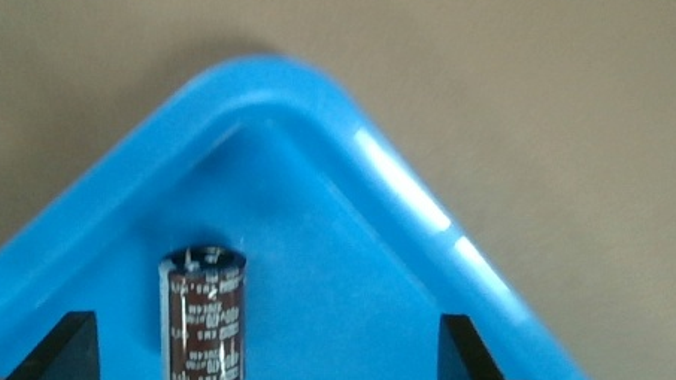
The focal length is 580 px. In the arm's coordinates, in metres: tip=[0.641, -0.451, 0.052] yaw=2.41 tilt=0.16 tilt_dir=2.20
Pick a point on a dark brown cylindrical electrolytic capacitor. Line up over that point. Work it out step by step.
Dark brown cylindrical electrolytic capacitor: at (203, 322)
Spot straight below the gripper: (254, 273)
Offset right in the picture ≈ -0.019 m
Offset up in the picture ≈ -0.007 m
Picture right, in the arm's axes = (cos(yaw), sin(yaw)) = (cos(2.41), sin(2.41)) = (-0.744, 0.668)
Picture up, in the arm's axes = (-sin(yaw), cos(yaw)) = (-0.668, -0.744)
Move = offset right * picture right + offset up * picture up = -0.019 * (-0.744, 0.668) + (-0.007) * (-0.668, -0.744) = (0.019, -0.007) m
Target = tip + move = (0.641, -0.451) + (0.019, -0.007) = (0.660, -0.458) m
Length of the move = sqrt(0.019^2 + (-0.007)^2) = 0.02025 m
Lined up before moving (within 0.02 m)? 0.02025 >= 0.02, so no
